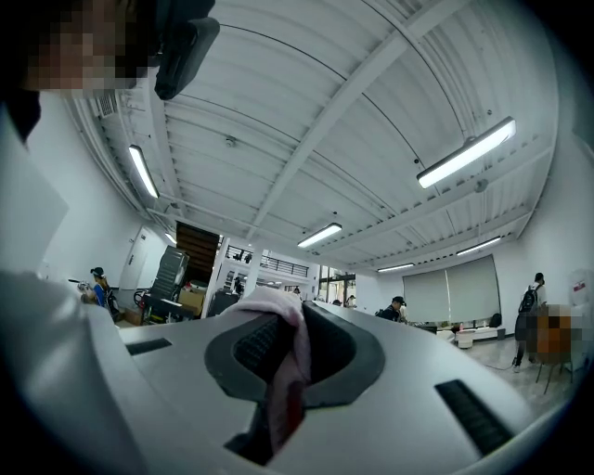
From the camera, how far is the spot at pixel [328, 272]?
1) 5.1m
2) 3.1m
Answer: 1)
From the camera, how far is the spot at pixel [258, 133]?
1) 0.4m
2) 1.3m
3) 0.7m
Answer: 2)
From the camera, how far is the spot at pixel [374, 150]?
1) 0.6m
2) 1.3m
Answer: 2)
